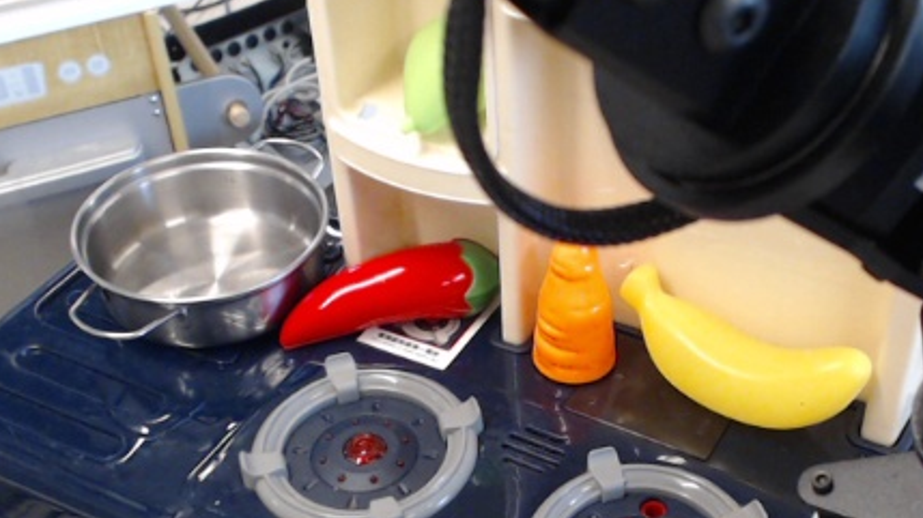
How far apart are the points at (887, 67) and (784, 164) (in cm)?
1.6
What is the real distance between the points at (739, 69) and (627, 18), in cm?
1.9
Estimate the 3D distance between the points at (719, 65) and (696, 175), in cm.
1.9
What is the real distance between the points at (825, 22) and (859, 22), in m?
0.004
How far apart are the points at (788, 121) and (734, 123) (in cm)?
0.7
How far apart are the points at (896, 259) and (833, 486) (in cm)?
13.9
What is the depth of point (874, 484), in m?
0.32
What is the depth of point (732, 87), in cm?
15.2
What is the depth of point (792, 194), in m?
0.16
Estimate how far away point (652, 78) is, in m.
0.14
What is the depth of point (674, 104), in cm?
14.9
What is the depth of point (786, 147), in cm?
15.7
